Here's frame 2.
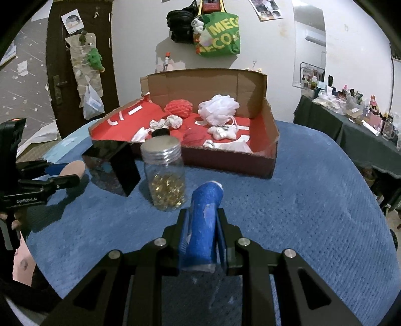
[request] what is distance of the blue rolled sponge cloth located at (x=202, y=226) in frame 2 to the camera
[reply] 10.0 cm or so.
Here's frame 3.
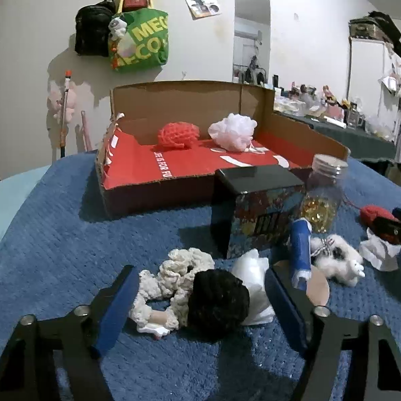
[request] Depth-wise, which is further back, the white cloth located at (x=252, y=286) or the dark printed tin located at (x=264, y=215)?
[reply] That's the dark printed tin.
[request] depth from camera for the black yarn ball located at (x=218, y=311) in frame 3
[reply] Maybe 10.1 cm.
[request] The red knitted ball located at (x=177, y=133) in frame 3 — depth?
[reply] It's roughly 36.9 cm from the lens.
